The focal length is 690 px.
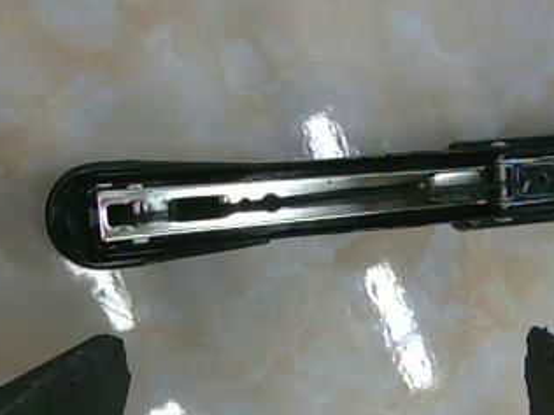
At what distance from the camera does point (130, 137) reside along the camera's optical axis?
20.9 centimetres

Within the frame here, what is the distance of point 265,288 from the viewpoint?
0.22m

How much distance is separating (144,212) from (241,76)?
6.1cm

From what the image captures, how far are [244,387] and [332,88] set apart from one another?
103mm

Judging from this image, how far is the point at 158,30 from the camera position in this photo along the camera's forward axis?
21.3 centimetres

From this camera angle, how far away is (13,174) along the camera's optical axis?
0.20 metres

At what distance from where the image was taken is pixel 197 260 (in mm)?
215

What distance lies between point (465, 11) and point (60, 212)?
161 mm

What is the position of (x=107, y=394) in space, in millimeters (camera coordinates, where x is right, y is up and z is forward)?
(-34, -38, 137)

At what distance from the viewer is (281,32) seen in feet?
0.74

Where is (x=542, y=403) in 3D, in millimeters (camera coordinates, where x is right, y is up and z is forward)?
(52, -39, 129)

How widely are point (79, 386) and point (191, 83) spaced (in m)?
0.12

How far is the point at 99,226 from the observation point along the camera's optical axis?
0.18 metres

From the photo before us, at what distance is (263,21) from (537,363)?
0.459 feet

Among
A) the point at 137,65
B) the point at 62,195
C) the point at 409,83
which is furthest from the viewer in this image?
the point at 409,83

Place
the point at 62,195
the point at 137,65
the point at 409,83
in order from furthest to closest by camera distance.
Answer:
the point at 409,83, the point at 137,65, the point at 62,195

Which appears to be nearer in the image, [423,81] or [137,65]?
[137,65]

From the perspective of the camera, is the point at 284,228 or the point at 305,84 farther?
the point at 305,84

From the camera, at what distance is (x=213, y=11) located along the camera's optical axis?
0.22 meters

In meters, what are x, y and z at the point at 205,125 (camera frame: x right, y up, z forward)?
(-0.022, 0.025, 0.217)

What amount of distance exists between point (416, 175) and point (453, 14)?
0.236ft

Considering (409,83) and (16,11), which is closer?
(16,11)

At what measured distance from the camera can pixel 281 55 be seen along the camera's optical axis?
226 mm
